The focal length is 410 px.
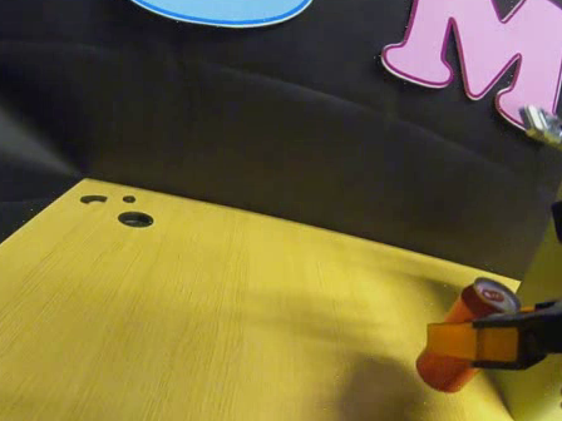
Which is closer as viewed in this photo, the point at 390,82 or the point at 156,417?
the point at 156,417

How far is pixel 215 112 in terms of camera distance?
609 mm

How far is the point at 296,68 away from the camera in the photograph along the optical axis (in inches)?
22.68

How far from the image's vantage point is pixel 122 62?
54.9cm

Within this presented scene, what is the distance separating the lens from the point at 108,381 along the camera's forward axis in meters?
0.291

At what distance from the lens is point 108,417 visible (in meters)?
0.255

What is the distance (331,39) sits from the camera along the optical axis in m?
0.553

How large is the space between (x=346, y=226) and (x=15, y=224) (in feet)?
2.018

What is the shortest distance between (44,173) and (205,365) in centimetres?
50.1

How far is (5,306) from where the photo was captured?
33.1 cm

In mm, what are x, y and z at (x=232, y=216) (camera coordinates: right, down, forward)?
(-88, 12, 729)

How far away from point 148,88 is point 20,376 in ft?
1.636

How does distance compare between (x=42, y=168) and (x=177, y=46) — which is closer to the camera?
(x=177, y=46)

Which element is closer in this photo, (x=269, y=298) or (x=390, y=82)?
(x=269, y=298)

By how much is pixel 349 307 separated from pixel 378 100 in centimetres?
34.9

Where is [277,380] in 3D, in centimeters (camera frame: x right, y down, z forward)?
(0.7, 18.4, 36.4)

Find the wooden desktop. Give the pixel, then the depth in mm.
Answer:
(123, 390), 289 mm

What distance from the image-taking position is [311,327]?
0.467m
